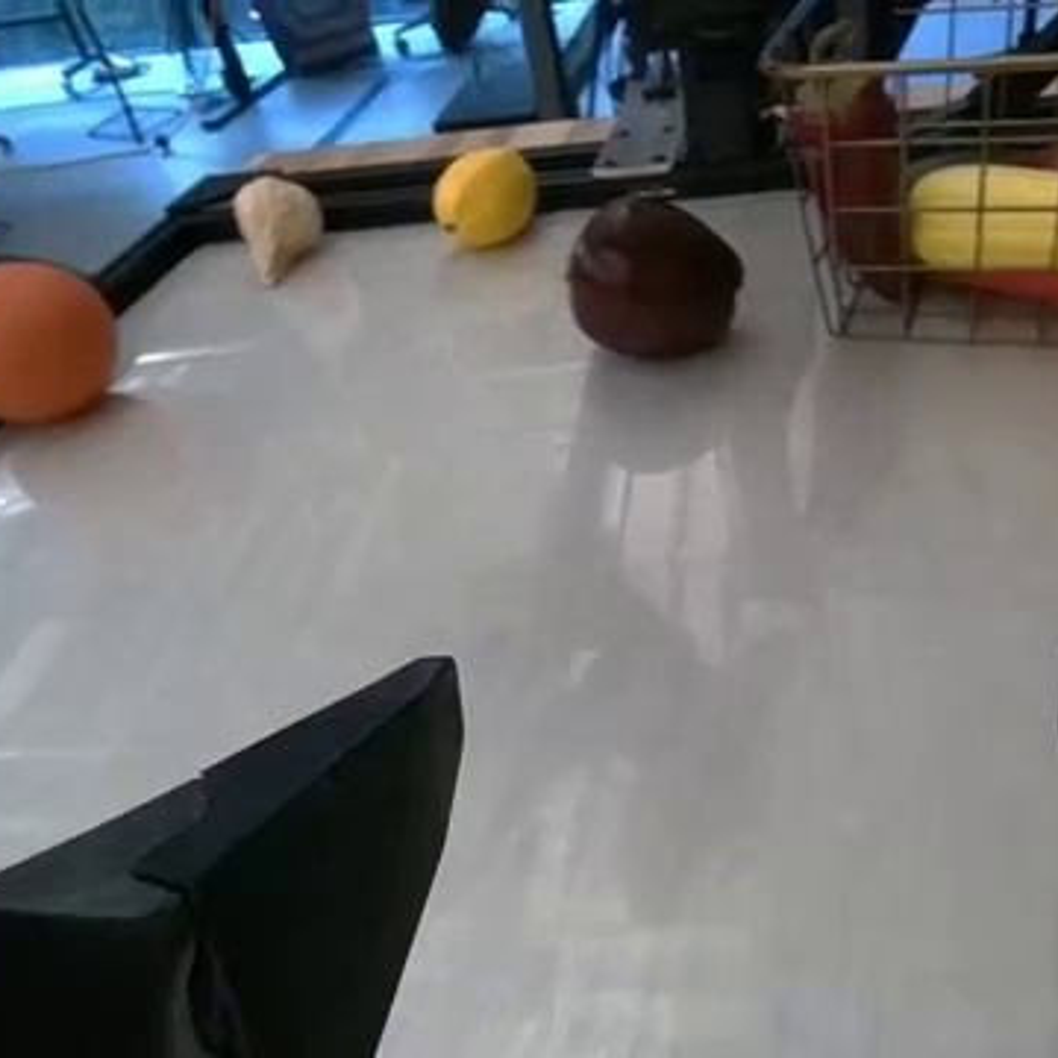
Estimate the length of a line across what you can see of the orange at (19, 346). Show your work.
Physical size ≈ 7.6 cm
Edge pixels: (19, 260), (19, 424)
Apparent size = 424 − 260 = 164 px
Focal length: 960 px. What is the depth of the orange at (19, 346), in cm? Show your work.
Depth = focal length × physical size / apparent size = 960 × 7.6 / 164 = 44.5 cm
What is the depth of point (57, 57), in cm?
407.2
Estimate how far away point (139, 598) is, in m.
0.351
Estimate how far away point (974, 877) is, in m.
0.229
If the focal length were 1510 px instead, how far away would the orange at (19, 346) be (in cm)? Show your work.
Depth = focal length × physical size / apparent size = 1510 × 7.6 / 164 = 70.0 cm
